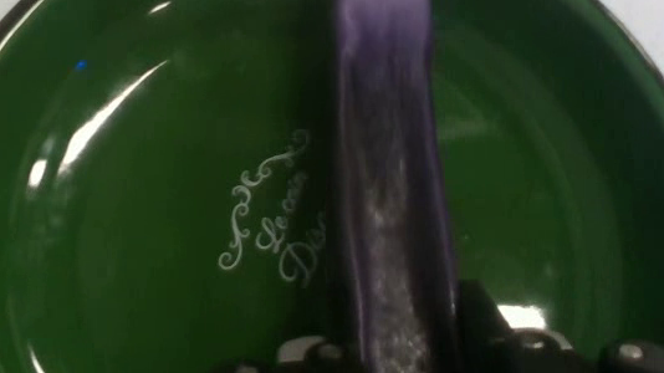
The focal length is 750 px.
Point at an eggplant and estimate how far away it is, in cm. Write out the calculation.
Location: (383, 199)
Endpoints: (337, 163), (436, 155)
Span in the image = √((436 - 337)² + (163 - 155)²) = 99 px
Physical span ≈ 2.5 cm
Distance = focal length · physical span / span in the image = 750 · 2.5 / 99 = 18.9 cm
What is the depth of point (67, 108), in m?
0.239
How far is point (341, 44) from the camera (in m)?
0.202
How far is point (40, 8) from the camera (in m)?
0.226
